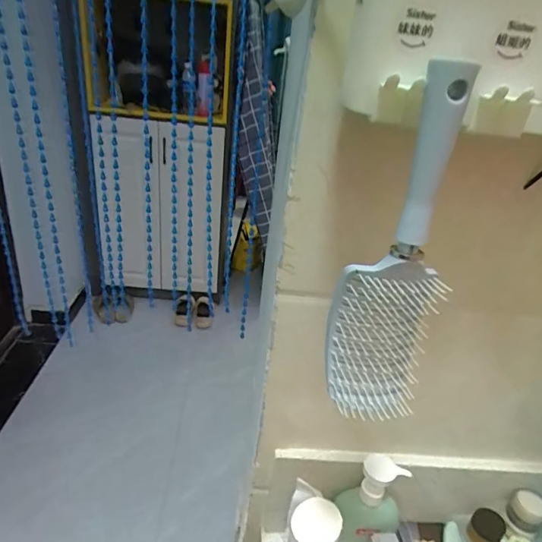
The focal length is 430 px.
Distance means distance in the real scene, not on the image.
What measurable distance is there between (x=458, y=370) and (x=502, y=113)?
0.999 ft

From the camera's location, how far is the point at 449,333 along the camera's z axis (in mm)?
458

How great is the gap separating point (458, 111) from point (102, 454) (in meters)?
1.819

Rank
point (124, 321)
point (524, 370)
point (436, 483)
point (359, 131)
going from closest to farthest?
point (359, 131) < point (524, 370) < point (436, 483) < point (124, 321)

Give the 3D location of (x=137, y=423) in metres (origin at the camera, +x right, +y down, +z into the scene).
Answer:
(-0.564, 0.648, 1.820)

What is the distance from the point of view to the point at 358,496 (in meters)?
0.523

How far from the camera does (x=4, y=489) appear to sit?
149.2 cm

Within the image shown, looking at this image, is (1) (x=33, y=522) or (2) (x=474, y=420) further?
(1) (x=33, y=522)

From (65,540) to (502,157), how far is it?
5.256ft

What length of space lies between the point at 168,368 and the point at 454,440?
1.756 m

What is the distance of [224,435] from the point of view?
5.683 ft

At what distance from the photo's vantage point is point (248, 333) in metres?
2.094

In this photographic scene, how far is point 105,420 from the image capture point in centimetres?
182.7

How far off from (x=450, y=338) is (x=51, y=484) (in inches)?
63.69

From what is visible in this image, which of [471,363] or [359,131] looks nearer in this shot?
[359,131]

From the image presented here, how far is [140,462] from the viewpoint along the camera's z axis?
5.453 ft

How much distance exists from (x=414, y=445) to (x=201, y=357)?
5.493 feet

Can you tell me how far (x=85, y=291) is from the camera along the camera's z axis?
235.2 centimetres

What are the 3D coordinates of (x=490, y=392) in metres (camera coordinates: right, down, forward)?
(0.257, 0.142, 0.502)

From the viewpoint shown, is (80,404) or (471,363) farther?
(80,404)

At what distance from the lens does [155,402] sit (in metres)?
1.930

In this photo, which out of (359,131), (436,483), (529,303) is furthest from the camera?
(436,483)

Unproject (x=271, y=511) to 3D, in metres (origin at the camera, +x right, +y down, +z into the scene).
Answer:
(0.001, 0.327, 0.586)
